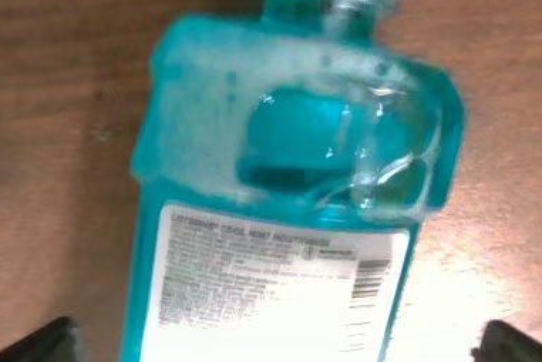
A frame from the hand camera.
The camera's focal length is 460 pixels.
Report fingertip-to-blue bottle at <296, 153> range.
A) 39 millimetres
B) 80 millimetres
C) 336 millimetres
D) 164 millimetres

A

